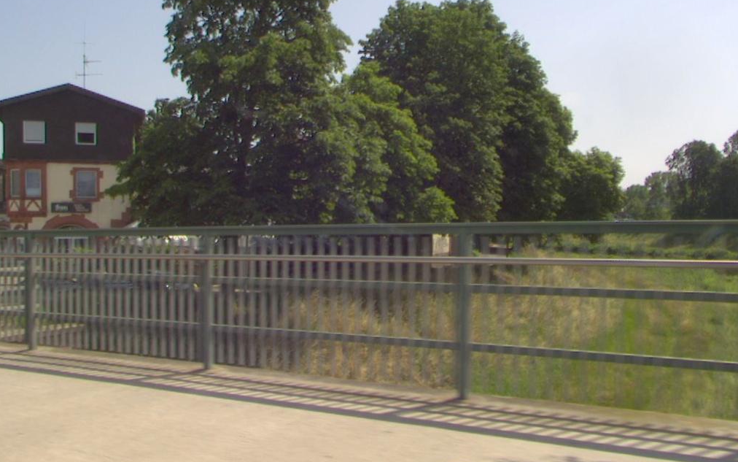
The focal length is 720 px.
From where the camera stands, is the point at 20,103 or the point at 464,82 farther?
the point at 20,103

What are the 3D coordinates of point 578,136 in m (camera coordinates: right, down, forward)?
(22.69, -9.90, 79.65)

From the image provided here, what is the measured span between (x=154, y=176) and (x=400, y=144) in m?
11.4

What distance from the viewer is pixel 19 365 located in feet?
22.9

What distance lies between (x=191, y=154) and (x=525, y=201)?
2750cm

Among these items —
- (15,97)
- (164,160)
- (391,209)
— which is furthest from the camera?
(15,97)

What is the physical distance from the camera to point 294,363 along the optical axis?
966 inches

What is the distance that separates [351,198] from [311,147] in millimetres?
2743

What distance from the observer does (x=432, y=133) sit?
37.5 m

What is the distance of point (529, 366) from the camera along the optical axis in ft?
107

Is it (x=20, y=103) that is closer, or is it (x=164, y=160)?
(x=164, y=160)

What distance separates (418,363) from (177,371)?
1075 centimetres

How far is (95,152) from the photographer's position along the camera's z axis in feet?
146

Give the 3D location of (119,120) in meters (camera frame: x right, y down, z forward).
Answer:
(-16.13, -6.87, 45.14)

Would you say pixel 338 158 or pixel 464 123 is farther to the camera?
pixel 464 123

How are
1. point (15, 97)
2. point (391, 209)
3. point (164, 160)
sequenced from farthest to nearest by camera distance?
point (15, 97)
point (391, 209)
point (164, 160)

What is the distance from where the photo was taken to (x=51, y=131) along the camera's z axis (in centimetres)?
4363

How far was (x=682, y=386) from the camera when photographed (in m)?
31.6

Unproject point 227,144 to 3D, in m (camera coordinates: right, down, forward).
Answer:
(-5.10, -2.96, 25.38)

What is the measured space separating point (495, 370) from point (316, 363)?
873 cm

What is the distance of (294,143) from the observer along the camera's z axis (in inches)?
989

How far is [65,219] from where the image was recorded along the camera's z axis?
44066 mm

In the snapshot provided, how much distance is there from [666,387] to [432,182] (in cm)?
1471
